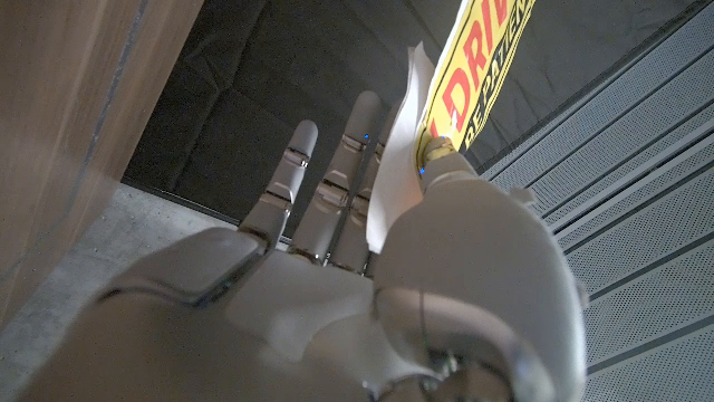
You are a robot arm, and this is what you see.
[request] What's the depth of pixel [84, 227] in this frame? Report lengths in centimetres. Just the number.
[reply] 56.1
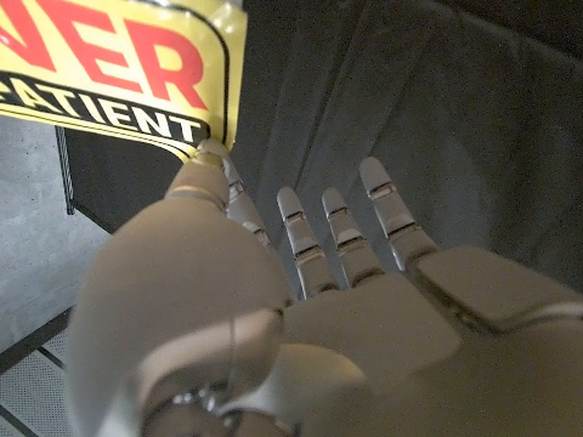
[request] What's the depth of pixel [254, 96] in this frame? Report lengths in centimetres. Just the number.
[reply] 52.9
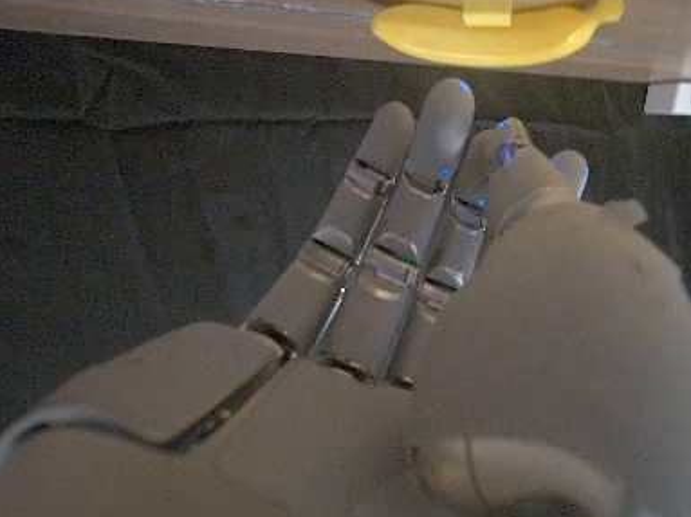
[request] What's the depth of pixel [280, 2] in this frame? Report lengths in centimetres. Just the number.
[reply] 35.2
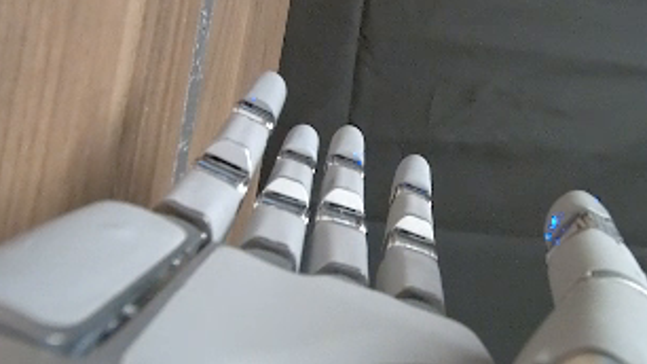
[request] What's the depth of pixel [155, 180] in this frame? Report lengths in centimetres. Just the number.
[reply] 23.7
